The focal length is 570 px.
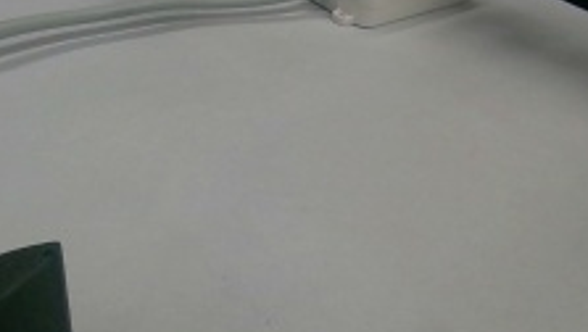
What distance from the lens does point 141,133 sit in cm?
24.6

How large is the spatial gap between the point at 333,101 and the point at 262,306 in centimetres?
14.7

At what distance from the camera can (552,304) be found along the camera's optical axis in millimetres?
220

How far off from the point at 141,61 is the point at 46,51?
4.4cm

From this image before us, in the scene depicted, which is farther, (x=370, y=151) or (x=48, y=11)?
(x=48, y=11)

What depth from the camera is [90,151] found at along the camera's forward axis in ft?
0.753

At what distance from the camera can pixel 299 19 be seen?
37.8 cm

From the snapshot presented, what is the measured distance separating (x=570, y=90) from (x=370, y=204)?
219 mm

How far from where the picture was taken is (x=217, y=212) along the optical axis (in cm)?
21.9

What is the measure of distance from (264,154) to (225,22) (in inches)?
5.01

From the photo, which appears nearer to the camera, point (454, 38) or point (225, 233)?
point (225, 233)

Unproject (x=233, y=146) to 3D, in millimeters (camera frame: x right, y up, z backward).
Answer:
(-27, 8, -253)

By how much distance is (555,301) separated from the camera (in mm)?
221

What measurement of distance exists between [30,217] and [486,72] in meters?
0.296

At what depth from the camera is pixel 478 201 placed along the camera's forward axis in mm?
263

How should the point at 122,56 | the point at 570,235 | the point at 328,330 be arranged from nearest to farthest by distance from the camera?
1. the point at 328,330
2. the point at 570,235
3. the point at 122,56

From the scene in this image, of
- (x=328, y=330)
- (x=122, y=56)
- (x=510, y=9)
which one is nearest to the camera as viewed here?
(x=328, y=330)

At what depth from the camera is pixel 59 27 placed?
0.297 meters

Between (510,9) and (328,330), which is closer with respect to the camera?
(328,330)

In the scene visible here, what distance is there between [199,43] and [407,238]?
0.164 metres

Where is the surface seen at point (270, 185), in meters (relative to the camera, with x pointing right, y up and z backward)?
(-0.010, -0.009, -0.238)

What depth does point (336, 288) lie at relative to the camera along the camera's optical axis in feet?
0.659

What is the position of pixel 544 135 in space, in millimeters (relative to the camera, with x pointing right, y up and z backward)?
(143, 17, -330)
